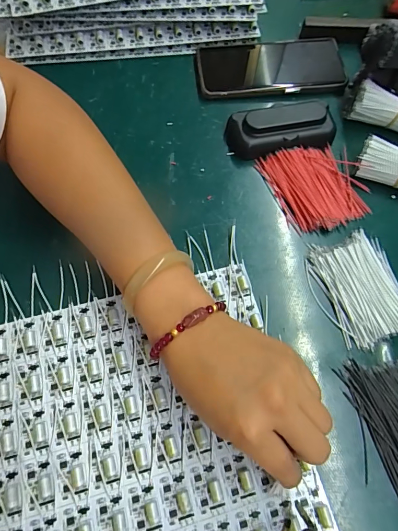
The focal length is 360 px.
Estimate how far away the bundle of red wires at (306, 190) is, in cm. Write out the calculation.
Edges: (255, 162), (371, 212)
Real size ≈ 12.2 cm
Size in the image = √((371 - 255)² + (212 - 162)²) = 126 px
Distance = focal length · real size / size in the image = 360 · 12.2 / 126 = 34.9 cm
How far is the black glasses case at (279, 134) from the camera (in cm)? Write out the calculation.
Edges: (224, 139), (334, 121)
Real size ≈ 11.2 cm
Size in the image = √((334 - 224)² + (139 - 121)²) = 111 px
Distance = focal length · real size / size in the image = 360 · 11.2 / 111 = 36.3 cm
